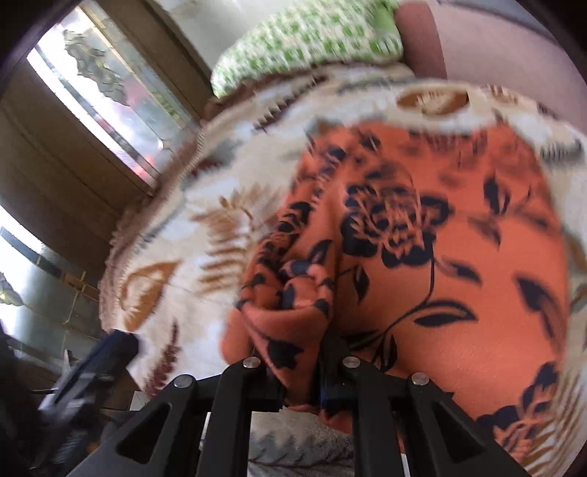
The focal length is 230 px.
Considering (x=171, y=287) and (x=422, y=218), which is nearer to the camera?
(x=422, y=218)

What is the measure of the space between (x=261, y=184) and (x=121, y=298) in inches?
10.93

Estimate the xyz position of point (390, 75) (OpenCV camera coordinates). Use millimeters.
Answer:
(182, -356, 305)

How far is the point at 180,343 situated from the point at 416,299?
206 millimetres

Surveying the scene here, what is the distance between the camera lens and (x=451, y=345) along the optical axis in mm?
82

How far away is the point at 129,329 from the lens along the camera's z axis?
0.766ft

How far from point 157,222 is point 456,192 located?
0.40 metres

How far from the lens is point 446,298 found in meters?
0.09

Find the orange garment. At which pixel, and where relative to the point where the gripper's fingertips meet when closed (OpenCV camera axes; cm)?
[440,239], offset (7.9, -4.7, -2.1)

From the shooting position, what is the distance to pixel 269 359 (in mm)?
77

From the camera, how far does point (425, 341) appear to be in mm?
89

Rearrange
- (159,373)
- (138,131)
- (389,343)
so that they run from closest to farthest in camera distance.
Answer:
(389,343)
(159,373)
(138,131)

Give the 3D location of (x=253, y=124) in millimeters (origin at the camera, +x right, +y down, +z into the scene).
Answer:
(-82, -252, 369)

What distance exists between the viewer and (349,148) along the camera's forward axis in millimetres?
161

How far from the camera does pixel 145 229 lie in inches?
13.14

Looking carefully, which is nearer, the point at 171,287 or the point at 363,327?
the point at 363,327

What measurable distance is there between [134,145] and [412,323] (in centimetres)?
104.5

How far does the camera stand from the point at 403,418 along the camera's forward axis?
60 mm
